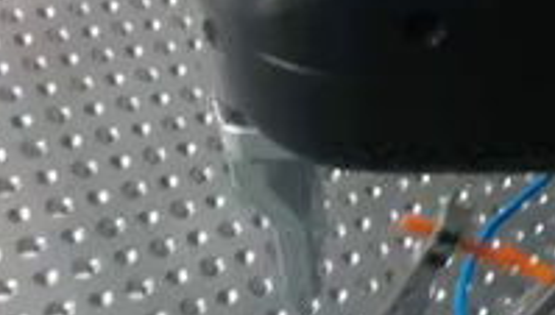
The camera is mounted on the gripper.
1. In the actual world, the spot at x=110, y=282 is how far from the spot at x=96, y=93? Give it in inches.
3.6 inches
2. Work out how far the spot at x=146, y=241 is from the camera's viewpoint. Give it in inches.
13.1 inches
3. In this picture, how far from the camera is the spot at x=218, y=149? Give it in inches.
14.7 inches
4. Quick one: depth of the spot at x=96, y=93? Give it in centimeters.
37.4 centimeters
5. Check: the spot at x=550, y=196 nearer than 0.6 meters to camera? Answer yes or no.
Yes
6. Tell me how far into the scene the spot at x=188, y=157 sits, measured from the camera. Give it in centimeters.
36.4 centimeters
